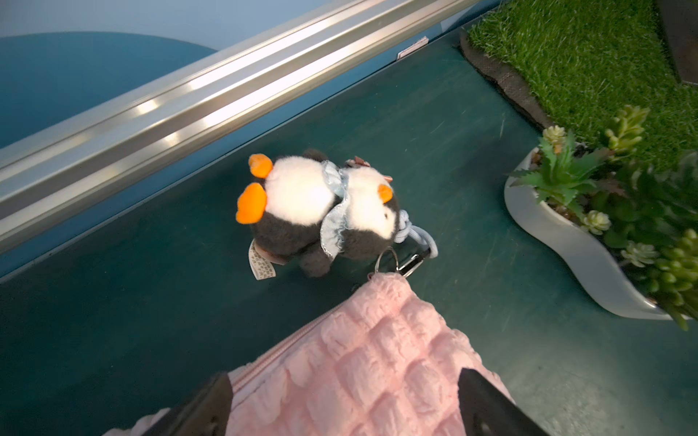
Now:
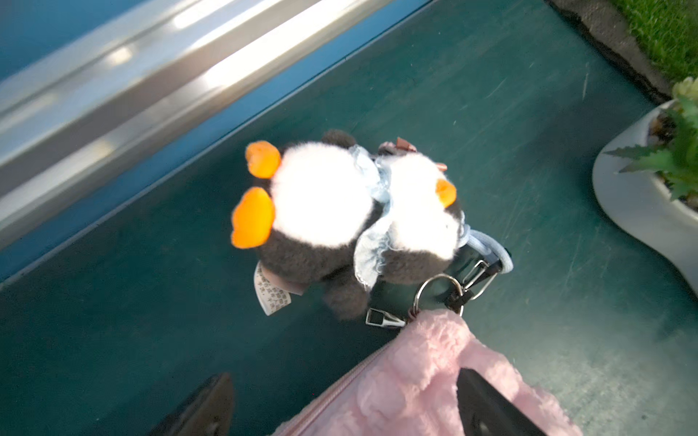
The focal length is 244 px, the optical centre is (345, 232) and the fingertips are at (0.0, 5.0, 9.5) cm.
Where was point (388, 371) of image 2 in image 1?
[346, 314]
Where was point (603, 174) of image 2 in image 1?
[507, 189]
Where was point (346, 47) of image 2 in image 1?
[328, 92]
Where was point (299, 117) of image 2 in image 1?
[288, 141]
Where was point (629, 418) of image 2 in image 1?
[530, 368]
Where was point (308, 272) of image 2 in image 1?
[289, 244]
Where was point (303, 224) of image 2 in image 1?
[286, 208]
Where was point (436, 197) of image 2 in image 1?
[378, 195]
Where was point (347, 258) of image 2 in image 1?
[316, 234]
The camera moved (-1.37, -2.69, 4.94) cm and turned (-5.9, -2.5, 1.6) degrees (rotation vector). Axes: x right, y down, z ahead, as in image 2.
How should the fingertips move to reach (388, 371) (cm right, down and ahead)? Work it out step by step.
Same point in image 1: (346, 314)
Lens distortion: small
Corrected for the turn = (346, 314) rotated by (5.9, 2.5, -1.6) degrees = (358, 287)
Shift in y = 287 - 371 = -84 px
Pixels from centre = 287 - 232 = 55 px
Depth = (focal length · move down - pixels from centre · move ahead) / shift = (244 · (-2.69) - 55 · 4.94) / (-84) = (-656.36 - 271.7) / (-84) = -928.06 / (-84) = 11.0 cm
Right of the camera ≈ 2.0 cm
Down from the camera ≈ 5.8 cm
Offset = (right, down, depth) - fingertips = (2.0, 5.8, 11.0) - (0.0, 5.0, 9.5) = (2.0, 0.8, 1.5) cm
Would closing now pinch that exact spot? maybe
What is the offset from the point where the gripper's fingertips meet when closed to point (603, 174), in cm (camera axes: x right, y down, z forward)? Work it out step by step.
Same point in image 1: (507, 189)
Lens distortion: small
Corrected for the turn = (507, 189) rotated by (5.9, 2.5, -1.6) degrees = (526, 156)
Shift in x = 526 - 603 = -77 px
Pixels from centre = 526 - 345 = 181 px
Depth = (focal length · move right - pixels from centre · move ahead) / shift = (244 · (-1.37) - 181 · 4.94) / (-77) = (-334.28 - 894.14) / (-77) = -1228.42 / (-77) = 16.0 cm
Right of the camera = (x - centre x) · depth / focal length = (603 - 345) · 16.0 / 244 = 16.9 cm
Down from the camera = (y - centre y) · depth / focal length = (174 - 232) · 16.0 / 244 = -3.8 cm
Offset = (right, down, depth) - fingertips = (16.9, -3.8, 16.0) - (0.0, 5.0, 9.5) = (16.9, -8.8, 6.5) cm
Would closing now pinch that exact spot? no
